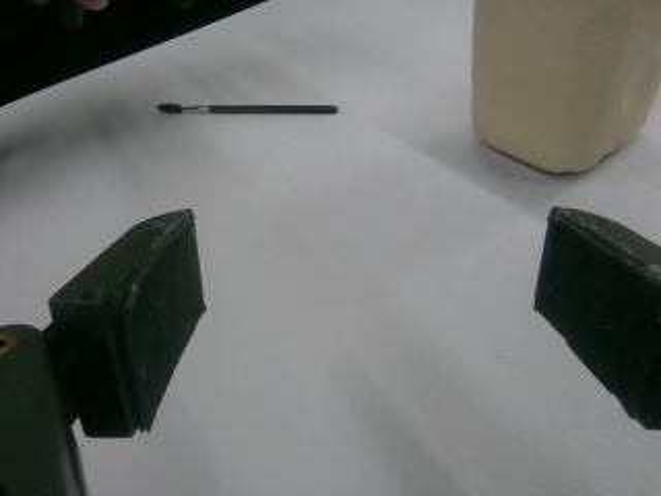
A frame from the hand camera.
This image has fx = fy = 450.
What distance is point x=257, y=127 from the camera at, in millimeters?
Answer:
359 millimetres
What's the camera's distance to point x=405, y=164, in millimeters?
Answer:
287 millimetres
Tell me how far into the scene point x=486, y=187 sits, measured from the camera. Answer in millimeters.
Answer:
258 millimetres
Point x=567, y=63 is how far from the camera, in millimeters?
Answer:
205 millimetres
